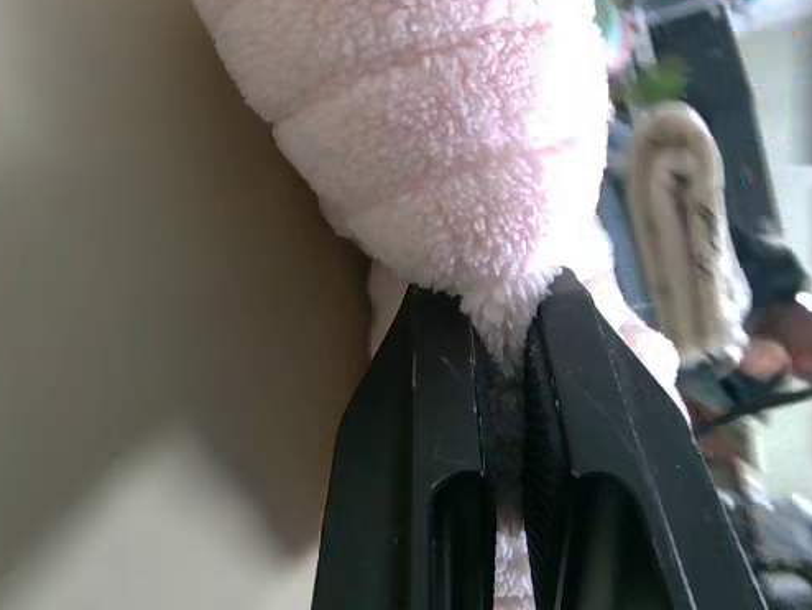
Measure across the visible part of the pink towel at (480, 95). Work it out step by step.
True size: about 3.9 cm
Edges: (278, 141), (604, 68)
Apparent size = sqrt((604 - 278)^2 + (141 - 68)^2) = 334 px
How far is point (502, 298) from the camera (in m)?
0.071
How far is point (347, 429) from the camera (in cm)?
6.5
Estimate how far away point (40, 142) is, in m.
0.070
